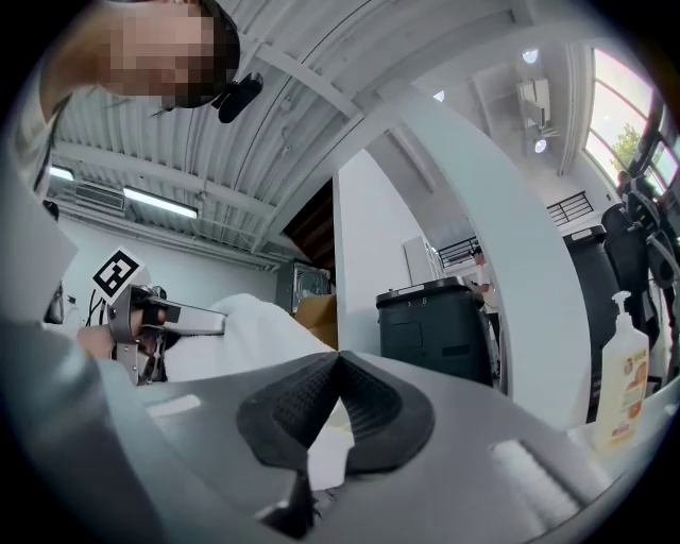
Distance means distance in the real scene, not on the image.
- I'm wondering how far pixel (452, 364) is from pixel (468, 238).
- 6.88 m
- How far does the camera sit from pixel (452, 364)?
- 0.56 m
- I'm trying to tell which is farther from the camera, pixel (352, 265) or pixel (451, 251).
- Pixel (451, 251)
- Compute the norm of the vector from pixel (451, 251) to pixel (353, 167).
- 6.03 m
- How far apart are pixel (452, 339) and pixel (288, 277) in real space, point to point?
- 1.74 m
